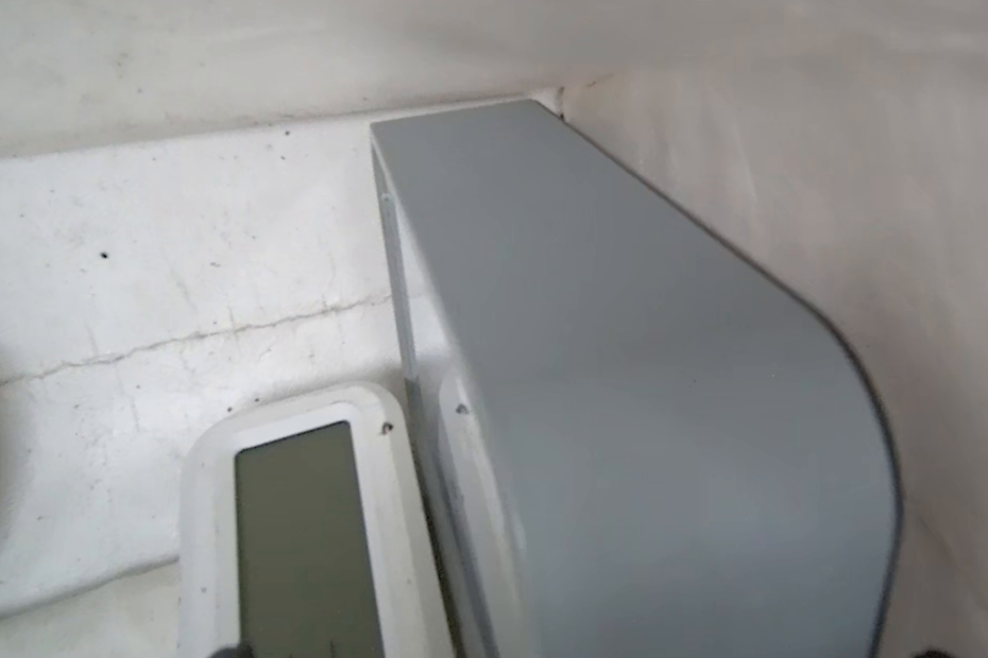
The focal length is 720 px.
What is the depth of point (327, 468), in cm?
18.9
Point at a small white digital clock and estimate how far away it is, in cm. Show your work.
Location: (310, 570)
Endpoints: (180, 646), (440, 593)
Span in the image = sqrt((440 - 180)^2 + (646 - 593)^2) = 265 px
True span: about 5.8 cm
Distance from the camera = focal length * true span / span in the image = 720 * 5.8 / 265 = 15.8 cm
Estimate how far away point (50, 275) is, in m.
0.188
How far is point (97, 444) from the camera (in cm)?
19.6
